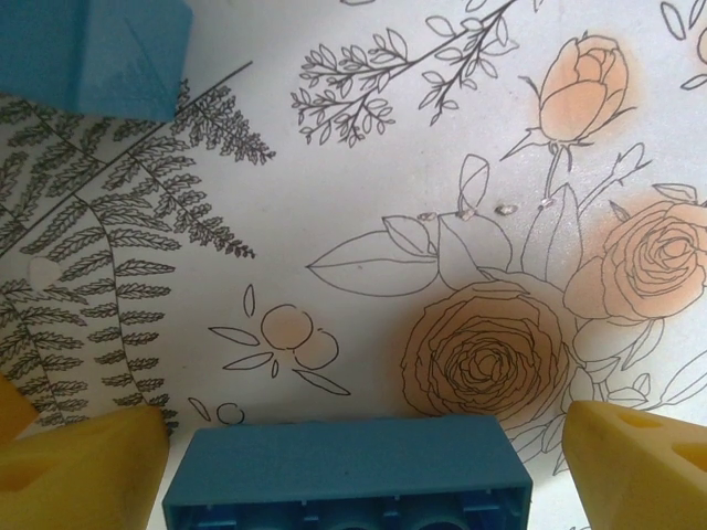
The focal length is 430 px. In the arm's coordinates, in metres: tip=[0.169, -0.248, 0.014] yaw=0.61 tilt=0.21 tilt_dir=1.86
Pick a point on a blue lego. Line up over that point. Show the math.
Blue lego: pixel (433, 474)
Spot straight below the gripper: (365, 423)
Offset right in the picture ≈ 0.010 m
Offset up in the picture ≈ 0.003 m
Picture right, in the arm's axes = (cos(yaw), sin(yaw)) = (cos(0.61), sin(0.61)) = (0.820, 0.573)
Picture up, in the arm's axes = (-sin(yaw), cos(yaw)) = (-0.573, 0.820)
Move = offset right × picture right + offset up × picture up = 0.010 × (0.820, 0.573) + 0.003 × (-0.573, 0.820) = (0.006, 0.008) m
Target = tip + move = (0.169, -0.248) + (0.006, 0.008) = (0.175, -0.240) m
Length of the move = √(0.006² + 0.008²) = 0.010 m
Lined up to begin with (within 0.02 m)? 0.010 < 0.02, so yes
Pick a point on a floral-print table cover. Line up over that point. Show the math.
Floral-print table cover: pixel (401, 207)
Spot straight below the gripper: (365, 423)
Offset right in the picture ≈ 0.007 m
Offset up in the picture ≈ 0.047 m
Picture right, in the arm's axes = (cos(yaw), sin(yaw)) = (cos(0.61), sin(0.61)) = (0.820, 0.573)
Picture up, in the arm's axes = (-sin(yaw), cos(yaw)) = (-0.573, 0.820)
Move = offset right × picture right + offset up × picture up = 0.007 × (0.820, 0.573) + 0.047 × (-0.573, 0.820) = (-0.021, 0.043) m
Target = tip + move = (0.169, -0.248) + (-0.021, 0.043) = (0.148, -0.205) m
Length of the move = √((-0.021)² + 0.043²) = 0.048 m
Lined up to begin with (within 0.02 m)? 0.048 ≥ 0.02, so no
